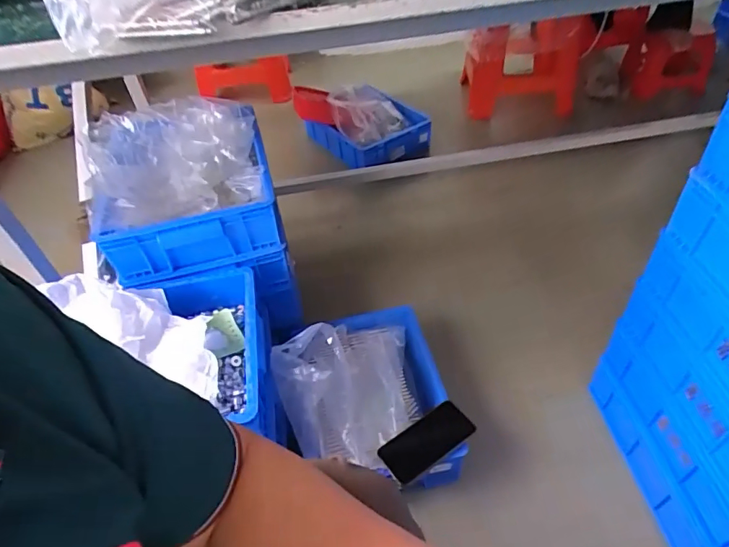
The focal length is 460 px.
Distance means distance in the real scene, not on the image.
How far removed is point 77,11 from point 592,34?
1784 mm

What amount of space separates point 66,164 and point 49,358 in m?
1.667

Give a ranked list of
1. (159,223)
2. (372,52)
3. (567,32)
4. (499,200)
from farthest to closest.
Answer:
(372,52)
(567,32)
(499,200)
(159,223)

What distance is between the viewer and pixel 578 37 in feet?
5.418

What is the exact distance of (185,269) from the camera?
80.5 centimetres

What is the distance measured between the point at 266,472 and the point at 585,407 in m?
0.722

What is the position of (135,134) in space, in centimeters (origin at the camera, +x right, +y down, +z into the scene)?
(-45.2, -27.4, 91.5)

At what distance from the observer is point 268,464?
1.180ft

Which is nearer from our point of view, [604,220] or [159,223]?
[159,223]

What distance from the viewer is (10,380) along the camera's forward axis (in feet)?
0.614

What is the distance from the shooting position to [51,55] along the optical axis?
394mm

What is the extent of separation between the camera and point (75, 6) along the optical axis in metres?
0.380

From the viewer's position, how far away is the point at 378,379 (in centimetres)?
82.6

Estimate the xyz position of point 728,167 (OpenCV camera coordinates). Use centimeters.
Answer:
(44.0, -12.8, 56.1)

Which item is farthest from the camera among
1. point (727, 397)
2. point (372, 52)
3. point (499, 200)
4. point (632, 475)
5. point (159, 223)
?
point (372, 52)

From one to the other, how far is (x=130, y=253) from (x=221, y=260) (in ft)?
0.470

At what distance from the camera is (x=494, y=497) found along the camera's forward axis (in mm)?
906

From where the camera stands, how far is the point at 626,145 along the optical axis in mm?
1372

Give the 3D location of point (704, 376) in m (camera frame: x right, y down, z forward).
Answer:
(0.475, 0.144, 0.650)

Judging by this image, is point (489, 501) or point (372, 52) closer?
point (489, 501)

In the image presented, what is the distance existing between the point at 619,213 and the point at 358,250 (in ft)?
2.751

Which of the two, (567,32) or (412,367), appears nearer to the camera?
(412,367)

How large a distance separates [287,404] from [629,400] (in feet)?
1.972
